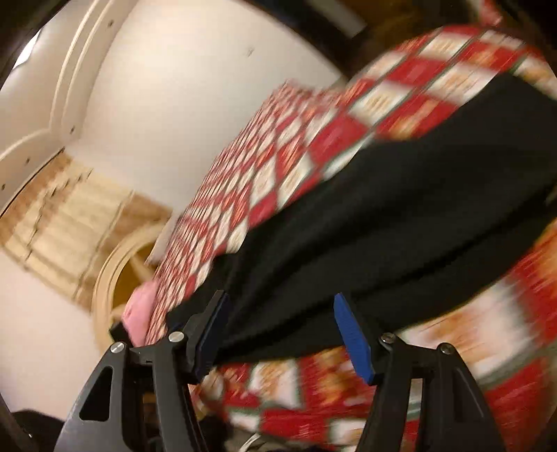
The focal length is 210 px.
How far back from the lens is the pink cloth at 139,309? 1177 millimetres from the camera.
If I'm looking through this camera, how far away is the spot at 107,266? It's about 1499 millimetres away.
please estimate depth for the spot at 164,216 Looks like 2268 millimetres.
